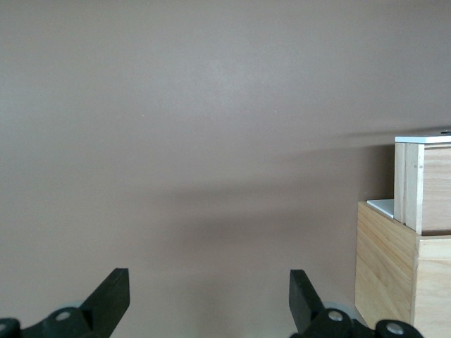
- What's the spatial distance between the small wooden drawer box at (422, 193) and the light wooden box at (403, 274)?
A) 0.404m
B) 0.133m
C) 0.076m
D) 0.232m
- B)
